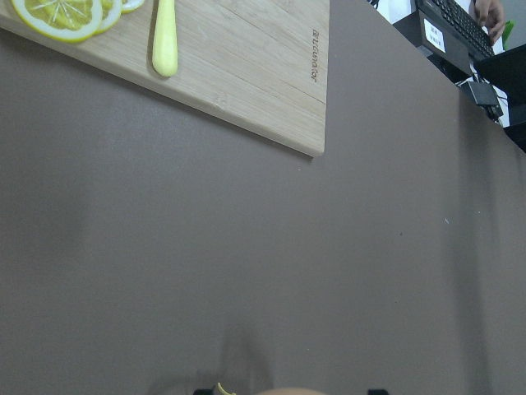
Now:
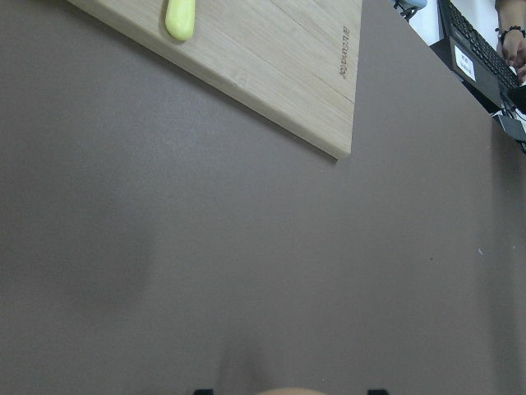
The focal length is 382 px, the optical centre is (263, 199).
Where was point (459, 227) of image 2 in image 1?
[427, 201]
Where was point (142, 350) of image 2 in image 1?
[160, 343]
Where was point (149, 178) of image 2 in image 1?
[151, 202]
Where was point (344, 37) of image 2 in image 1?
[314, 40]
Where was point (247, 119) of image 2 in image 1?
[230, 134]
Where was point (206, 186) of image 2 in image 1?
[200, 200]
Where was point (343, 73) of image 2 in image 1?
[314, 77]
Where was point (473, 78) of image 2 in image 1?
[442, 49]
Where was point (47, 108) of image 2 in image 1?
[60, 155]
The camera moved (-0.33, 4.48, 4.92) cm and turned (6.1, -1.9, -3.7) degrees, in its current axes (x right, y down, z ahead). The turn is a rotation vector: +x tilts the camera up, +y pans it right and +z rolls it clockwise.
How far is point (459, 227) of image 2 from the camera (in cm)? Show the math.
In image 1: (427, 201)
Lens distortion: small
With the camera's turn undone = (427, 201) rotated by (-6.1, 1.9, 3.7) degrees = (442, 253)
Shift in y = 253 - 227 = 26 px
Pixels from centre = 253 - 199 = 54 px
Depth = (focal length * move down - pixels from centre * move ahead) / shift = (382 * 4.48 - 54 * 4.92) / 26 = (1711.36 - 265.68) / 26 = 1445.68 / 26 = 55.6 cm
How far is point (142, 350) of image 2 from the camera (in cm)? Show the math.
In image 1: (160, 343)
Lens distortion: small
With the camera's turn undone = (160, 343) rotated by (-6.1, 1.9, 3.7) degrees = (158, 383)
Shift in y = 383 - 350 = 33 px
Pixels from centre = 383 - 199 = 184 px
Depth = (focal length * move down - pixels from centre * move ahead) / shift = (382 * 4.48 - 184 * 4.92) / 33 = (1711.36 - 905.28) / 33 = 806.08 / 33 = 24.4 cm
